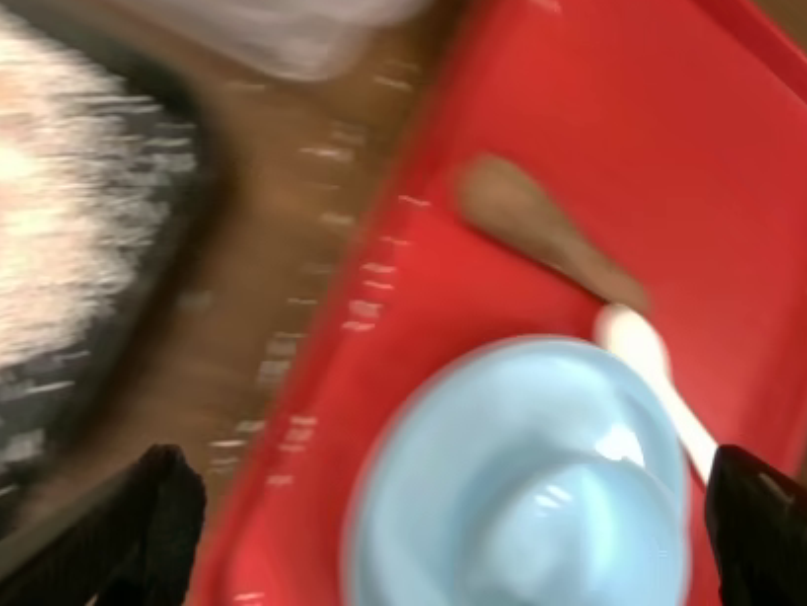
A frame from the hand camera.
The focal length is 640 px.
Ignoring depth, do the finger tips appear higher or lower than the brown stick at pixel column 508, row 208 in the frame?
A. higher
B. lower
B
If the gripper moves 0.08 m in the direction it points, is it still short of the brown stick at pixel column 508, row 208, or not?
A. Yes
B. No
A
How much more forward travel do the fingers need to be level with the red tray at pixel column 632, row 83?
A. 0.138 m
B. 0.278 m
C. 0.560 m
B
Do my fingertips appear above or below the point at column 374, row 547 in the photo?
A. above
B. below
A
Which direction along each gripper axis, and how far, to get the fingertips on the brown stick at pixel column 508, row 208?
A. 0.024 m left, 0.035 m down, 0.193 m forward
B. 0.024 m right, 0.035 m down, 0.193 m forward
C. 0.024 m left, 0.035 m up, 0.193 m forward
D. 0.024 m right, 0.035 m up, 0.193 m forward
B
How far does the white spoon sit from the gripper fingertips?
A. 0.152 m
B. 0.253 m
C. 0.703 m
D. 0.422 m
B
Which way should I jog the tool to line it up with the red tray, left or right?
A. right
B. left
A
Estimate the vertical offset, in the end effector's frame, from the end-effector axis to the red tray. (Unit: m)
0.003 m up
